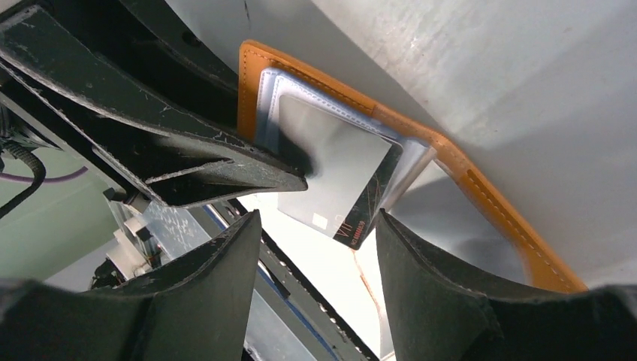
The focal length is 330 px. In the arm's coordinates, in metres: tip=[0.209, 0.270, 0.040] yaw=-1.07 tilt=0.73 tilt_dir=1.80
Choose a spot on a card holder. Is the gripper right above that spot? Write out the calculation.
Card holder: pixel (551, 276)
Spot straight below the gripper: (337, 200)
Offset right in the image ≈ 0.089 m
Offset up in the image ≈ 0.006 m, after correcting for the viewing angle (in raw pixels, the point is below the landing spot)
Image right, in the arm's axes = (cos(yaw), sin(yaw)) = (cos(-1.07), sin(-1.07)) = (0.480, -0.877)
Image up, in the arm's axes = (-sin(yaw), cos(yaw)) = (0.877, 0.480)
Move = offset right * image right + offset up * image up = 0.089 * (0.480, -0.877) + 0.006 * (0.877, 0.480) = (0.048, -0.075) m
Goal = tip + move = (0.209, 0.270) + (0.048, -0.075) = (0.257, 0.195) m
Length of the move = sqrt(0.048^2 + (-0.075)^2) = 0.089 m
Lined up (within 0.02 m)? 0.089 >= 0.02, so no
